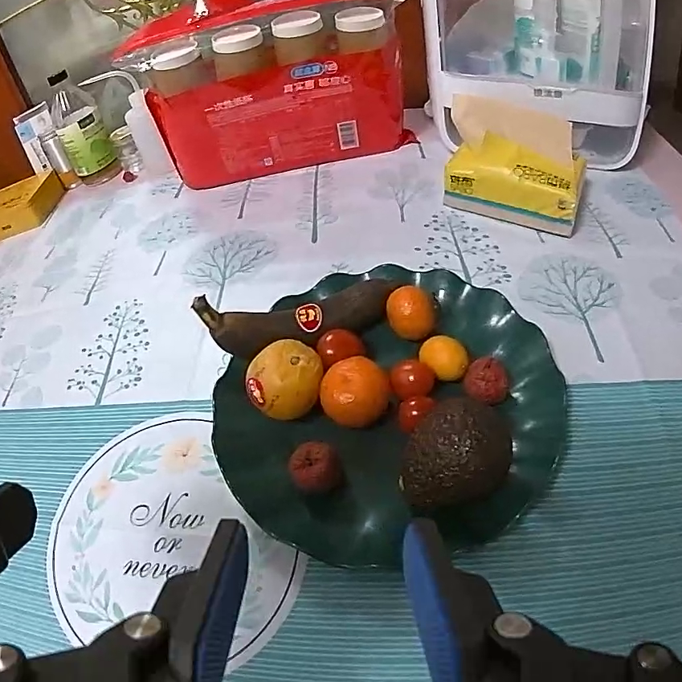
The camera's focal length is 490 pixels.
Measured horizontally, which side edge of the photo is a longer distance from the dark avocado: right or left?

left

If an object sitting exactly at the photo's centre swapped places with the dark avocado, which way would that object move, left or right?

right

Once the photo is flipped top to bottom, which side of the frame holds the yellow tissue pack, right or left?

right

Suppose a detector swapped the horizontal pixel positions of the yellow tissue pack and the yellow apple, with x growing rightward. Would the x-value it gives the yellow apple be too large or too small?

too large

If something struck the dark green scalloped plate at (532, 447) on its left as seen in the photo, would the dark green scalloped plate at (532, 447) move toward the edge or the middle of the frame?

the edge

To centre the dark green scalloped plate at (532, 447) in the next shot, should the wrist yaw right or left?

right

